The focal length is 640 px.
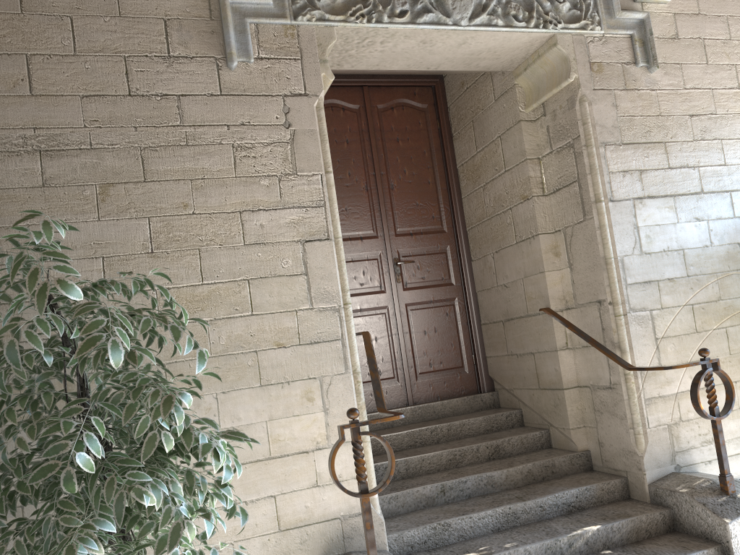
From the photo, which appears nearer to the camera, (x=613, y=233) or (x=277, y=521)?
(x=277, y=521)

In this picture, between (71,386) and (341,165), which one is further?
(341,165)

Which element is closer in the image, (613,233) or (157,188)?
(157,188)

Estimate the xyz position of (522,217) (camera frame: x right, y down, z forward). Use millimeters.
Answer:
(830, -485, 3475)

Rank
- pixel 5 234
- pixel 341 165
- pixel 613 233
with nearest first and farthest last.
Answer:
pixel 5 234 → pixel 613 233 → pixel 341 165

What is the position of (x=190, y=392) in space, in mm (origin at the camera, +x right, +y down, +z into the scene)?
(-530, 252, 1890)

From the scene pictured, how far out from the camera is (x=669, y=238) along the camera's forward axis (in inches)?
123

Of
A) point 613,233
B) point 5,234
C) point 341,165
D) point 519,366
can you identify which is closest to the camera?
point 5,234

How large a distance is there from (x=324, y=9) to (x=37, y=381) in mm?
1880

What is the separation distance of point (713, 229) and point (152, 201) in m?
2.66

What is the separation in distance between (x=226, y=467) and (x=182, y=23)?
1.76 meters

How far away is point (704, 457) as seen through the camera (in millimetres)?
3045

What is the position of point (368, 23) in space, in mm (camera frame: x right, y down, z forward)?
(-5, -1207, 2723)

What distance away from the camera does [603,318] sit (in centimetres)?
307

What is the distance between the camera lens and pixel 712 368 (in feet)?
9.02

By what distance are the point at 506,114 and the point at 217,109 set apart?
1.71 metres

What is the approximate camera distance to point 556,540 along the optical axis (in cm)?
262

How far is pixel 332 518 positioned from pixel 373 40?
2.05m

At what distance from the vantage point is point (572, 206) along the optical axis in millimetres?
3201

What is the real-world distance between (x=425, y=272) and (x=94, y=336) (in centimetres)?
275

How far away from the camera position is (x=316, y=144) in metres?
2.61

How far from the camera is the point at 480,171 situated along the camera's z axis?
384 cm

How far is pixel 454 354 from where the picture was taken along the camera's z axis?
158 inches
